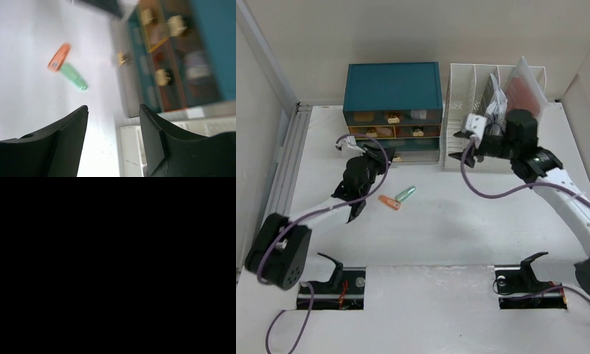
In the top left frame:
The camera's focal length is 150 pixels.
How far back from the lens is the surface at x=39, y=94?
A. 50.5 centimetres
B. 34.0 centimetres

B

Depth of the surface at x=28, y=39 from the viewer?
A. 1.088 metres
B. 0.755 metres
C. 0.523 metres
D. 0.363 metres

D

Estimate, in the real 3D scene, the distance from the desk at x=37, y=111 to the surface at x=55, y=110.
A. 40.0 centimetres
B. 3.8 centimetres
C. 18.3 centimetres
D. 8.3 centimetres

B

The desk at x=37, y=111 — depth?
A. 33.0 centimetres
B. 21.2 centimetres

A

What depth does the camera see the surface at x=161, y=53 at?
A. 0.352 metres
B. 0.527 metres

A

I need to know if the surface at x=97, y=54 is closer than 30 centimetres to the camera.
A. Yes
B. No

B

